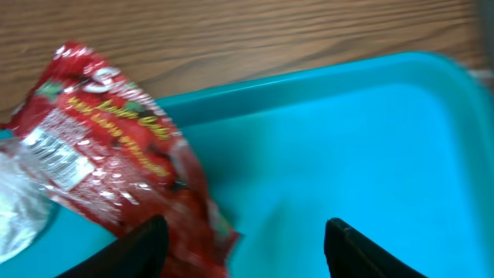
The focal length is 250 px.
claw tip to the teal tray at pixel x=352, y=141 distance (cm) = 10.3
